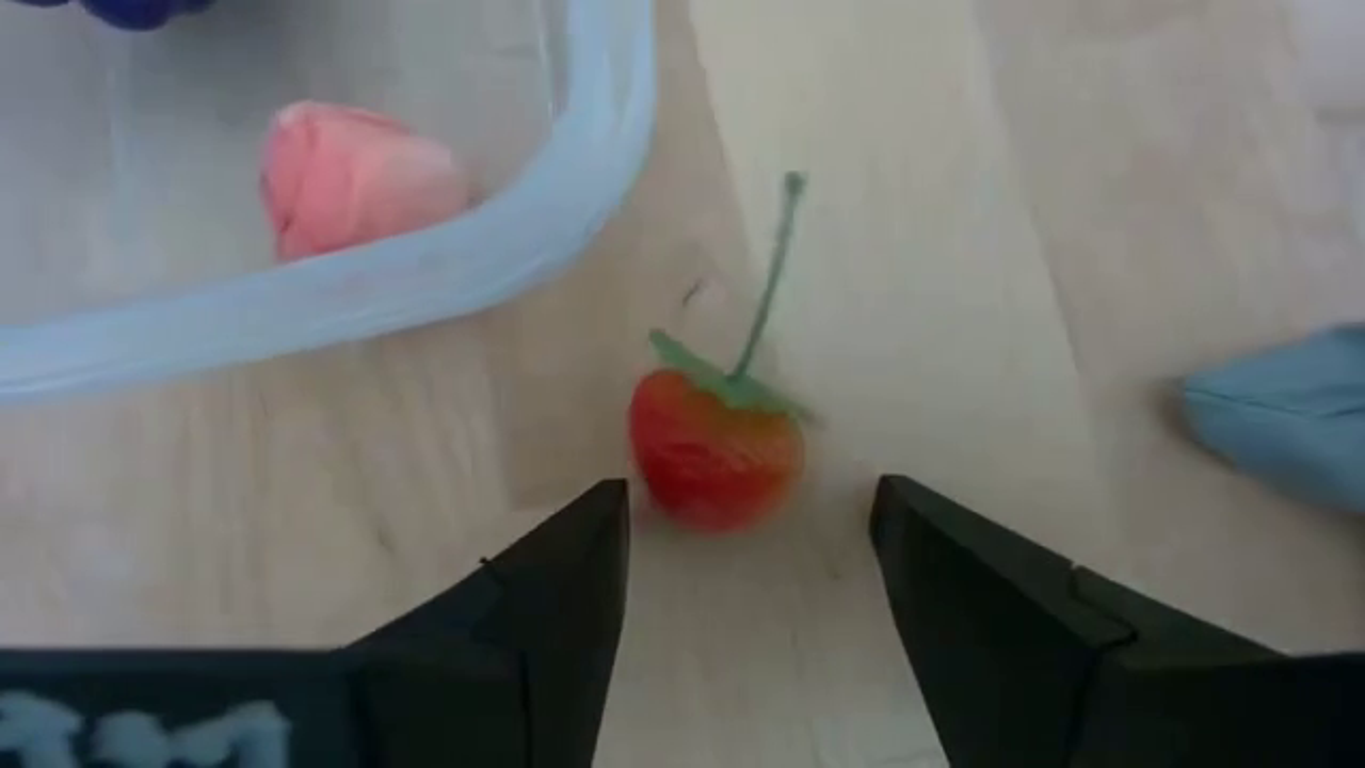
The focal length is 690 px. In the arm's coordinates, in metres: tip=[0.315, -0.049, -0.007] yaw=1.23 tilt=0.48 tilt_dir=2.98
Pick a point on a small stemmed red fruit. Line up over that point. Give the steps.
Small stemmed red fruit: at (715, 444)
Going straight down, the gripper lands at: (752, 504)
Gap right in the image ≈ -0.005 m
Gap up in the image ≈ 0.009 m
Image right, in the arm's axes = (cos(yaw), sin(yaw)) = (cos(1.23), sin(1.23)) = (0.334, 0.942)
Image up, in the arm's axes = (-sin(yaw), cos(yaw)) = (-0.942, 0.334)
Move = gap right × image right + gap up × image up = -0.005 × (0.334, 0.942) + 0.009 × (-0.942, 0.334) = (-0.010, -0.002) m
New position = tip + move = (0.315, -0.049) + (-0.010, -0.002) = (0.305, -0.051) m
Length of the move = √((-0.010)² + (-0.002)²) = 0.010 m
Lined up already (within 0.02 m)? 0.010 < 0.02, so yes
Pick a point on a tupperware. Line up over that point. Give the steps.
Tupperware: at (608, 150)
Going straight down, the gripper lands at: (752, 504)
Gap right in the image ≈ -0.023 m
Gap up in the image ≈ 0.058 m
Image right, in the arm's axes = (cos(yaw), sin(yaw)) = (cos(1.23), sin(1.23)) = (0.334, 0.942)
Image up, in the arm's axes = (-sin(yaw), cos(yaw)) = (-0.942, 0.334)
Move = gap right × image right + gap up × image up = -0.023 × (0.334, 0.942) + 0.058 × (-0.942, 0.334) = (-0.062, -0.002) m
New position = tip + move = (0.315, -0.049) + (-0.062, -0.002) = (0.253, -0.051) m
Length of the move = √((-0.062)² + (-0.002)²) = 0.062 m
Lined up already (within 0.02 m)? 0.062 ≥ 0.02, so no
